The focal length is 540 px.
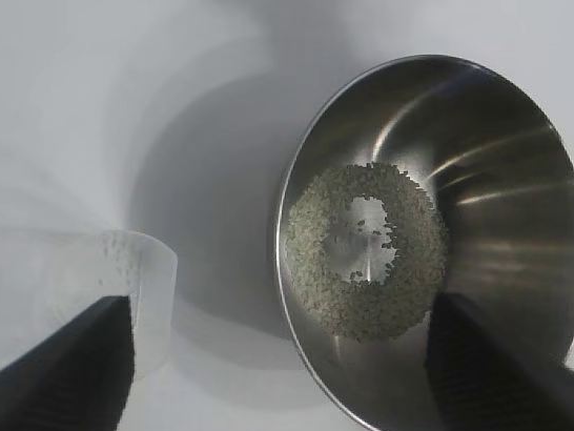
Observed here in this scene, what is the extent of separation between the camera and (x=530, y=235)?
37.1 centimetres

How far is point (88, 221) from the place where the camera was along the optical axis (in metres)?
0.34

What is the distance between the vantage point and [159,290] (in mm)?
350

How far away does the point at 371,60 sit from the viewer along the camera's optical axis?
16.27 inches

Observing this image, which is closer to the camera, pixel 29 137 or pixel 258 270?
pixel 29 137

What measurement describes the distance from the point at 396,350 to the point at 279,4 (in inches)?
10.39

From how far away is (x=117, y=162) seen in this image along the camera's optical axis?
0.34 metres

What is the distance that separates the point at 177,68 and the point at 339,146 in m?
0.12

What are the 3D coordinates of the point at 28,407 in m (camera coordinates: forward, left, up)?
(0.077, 0.036, -0.027)

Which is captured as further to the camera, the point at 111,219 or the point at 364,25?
the point at 364,25

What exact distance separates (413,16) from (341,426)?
1.042ft

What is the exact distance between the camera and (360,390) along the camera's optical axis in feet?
1.17

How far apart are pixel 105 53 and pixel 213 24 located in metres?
0.08

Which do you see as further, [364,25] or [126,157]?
[364,25]

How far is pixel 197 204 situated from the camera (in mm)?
364

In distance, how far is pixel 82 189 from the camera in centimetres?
33.5

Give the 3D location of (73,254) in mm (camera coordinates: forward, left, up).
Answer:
(332, 130, -24)

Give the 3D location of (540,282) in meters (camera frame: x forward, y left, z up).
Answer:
(0.364, -0.169, -0.044)

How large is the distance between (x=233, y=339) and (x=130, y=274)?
0.274 feet

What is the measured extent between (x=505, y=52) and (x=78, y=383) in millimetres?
449

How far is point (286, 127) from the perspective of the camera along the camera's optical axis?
389mm
